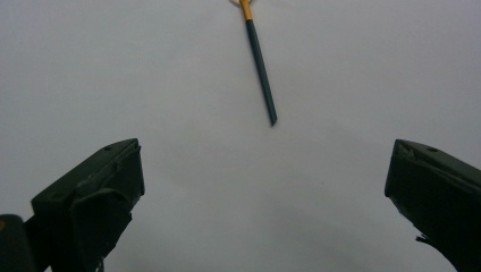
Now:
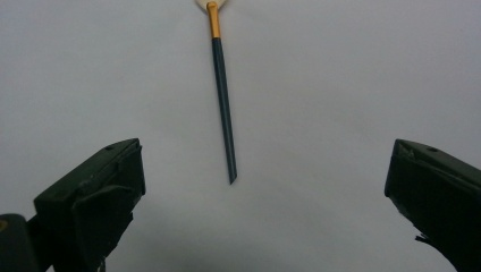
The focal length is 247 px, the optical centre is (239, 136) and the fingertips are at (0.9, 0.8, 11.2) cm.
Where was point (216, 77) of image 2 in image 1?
[254, 54]
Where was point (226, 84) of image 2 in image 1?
[263, 62]
